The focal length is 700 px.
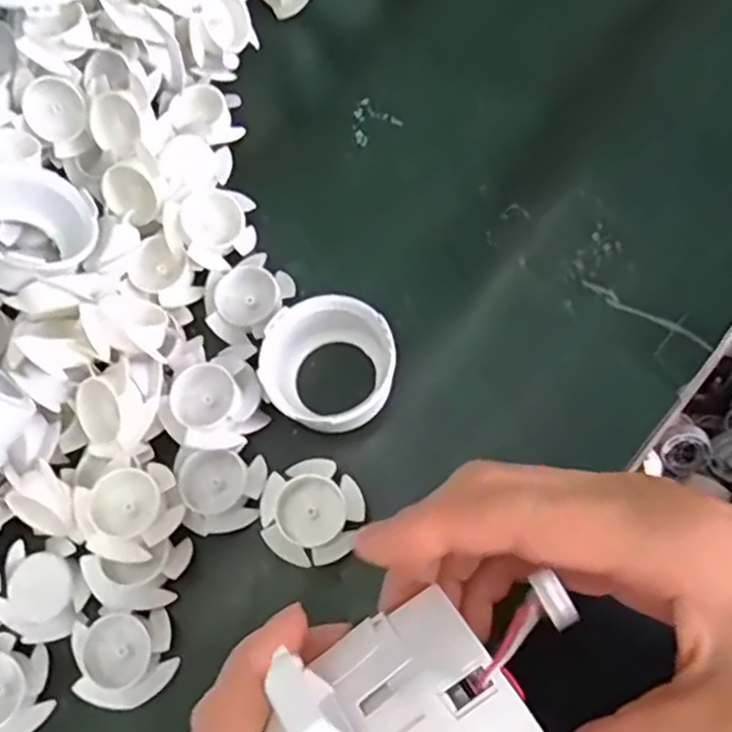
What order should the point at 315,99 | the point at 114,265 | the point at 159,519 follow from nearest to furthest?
1. the point at 159,519
2. the point at 114,265
3. the point at 315,99

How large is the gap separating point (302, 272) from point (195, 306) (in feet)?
0.168

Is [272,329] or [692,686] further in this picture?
[272,329]

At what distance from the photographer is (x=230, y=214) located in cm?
32.7

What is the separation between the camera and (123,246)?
312mm

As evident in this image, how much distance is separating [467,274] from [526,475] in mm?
138

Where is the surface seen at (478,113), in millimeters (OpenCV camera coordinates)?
(52, -119, 343)

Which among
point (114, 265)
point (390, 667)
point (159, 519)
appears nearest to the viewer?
point (390, 667)

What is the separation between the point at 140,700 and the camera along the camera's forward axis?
0.256 metres

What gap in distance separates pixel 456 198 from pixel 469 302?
51 mm

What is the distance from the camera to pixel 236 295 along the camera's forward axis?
0.311 m

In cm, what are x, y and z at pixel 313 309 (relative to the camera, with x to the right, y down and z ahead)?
(-2.2, -2.3, 28.8)

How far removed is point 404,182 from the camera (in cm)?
33.4

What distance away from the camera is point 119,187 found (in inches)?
12.75

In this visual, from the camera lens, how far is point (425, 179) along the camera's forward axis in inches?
13.10

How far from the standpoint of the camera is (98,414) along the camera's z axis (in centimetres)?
28.6

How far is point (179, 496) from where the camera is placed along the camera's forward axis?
0.277m

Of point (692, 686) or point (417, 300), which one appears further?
point (417, 300)

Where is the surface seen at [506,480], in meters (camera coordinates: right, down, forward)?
(0.038, 0.031, 0.191)

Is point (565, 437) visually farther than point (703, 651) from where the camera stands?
Yes

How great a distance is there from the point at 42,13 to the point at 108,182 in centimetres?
7.6

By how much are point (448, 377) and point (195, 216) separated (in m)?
0.134

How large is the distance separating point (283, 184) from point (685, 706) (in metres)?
0.268
